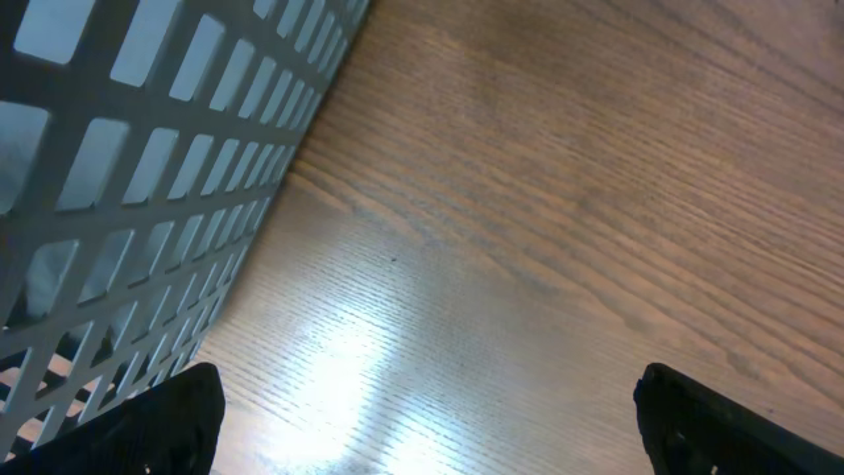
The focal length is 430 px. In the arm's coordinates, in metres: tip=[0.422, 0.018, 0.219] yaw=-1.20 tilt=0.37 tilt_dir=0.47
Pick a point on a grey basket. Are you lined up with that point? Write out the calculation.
Grey basket: pixel (162, 91)
Where the gripper would land: (435, 256)
Error right in the picture ≈ -0.077 m
Error up in the picture ≈ 0.074 m
Picture right, in the arm's axes = (cos(yaw), sin(yaw)) = (cos(-1.20), sin(-1.20)) = (0.362, -0.932)
Picture up, in the arm's axes = (-sin(yaw), cos(yaw)) = (0.932, 0.362)
Move = error right * picture right + error up * picture up = -0.077 * (0.362, -0.932) + 0.074 * (0.932, 0.362) = (0.041, 0.099) m
Goal = tip + move = (0.422, 0.018) + (0.041, 0.099) = (0.463, 0.117) m
Distance to move = sqrt(0.041^2 + 0.099^2) = 0.107 m
Lined up (within 0.02 m)? 0.107 >= 0.02, so no
